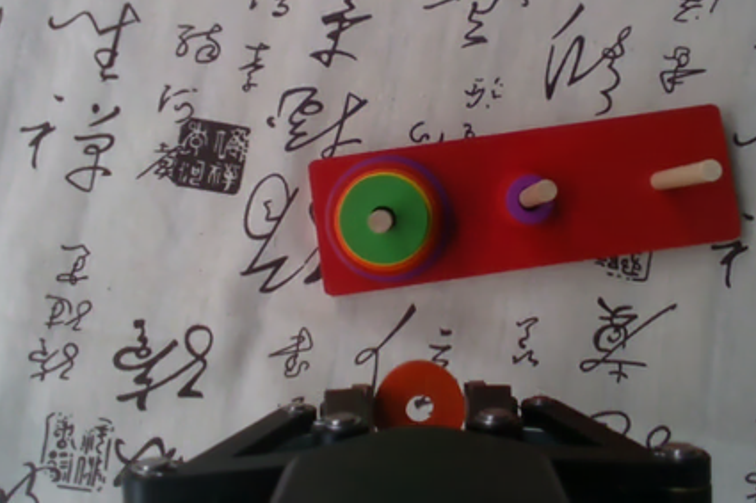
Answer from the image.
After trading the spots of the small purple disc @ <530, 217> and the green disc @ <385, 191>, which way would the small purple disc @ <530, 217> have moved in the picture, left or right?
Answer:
Left
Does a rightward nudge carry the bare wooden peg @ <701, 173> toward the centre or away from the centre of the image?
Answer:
Away from the centre
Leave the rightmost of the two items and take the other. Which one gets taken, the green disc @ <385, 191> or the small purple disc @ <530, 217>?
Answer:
The green disc
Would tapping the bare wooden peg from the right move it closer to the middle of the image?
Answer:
Yes
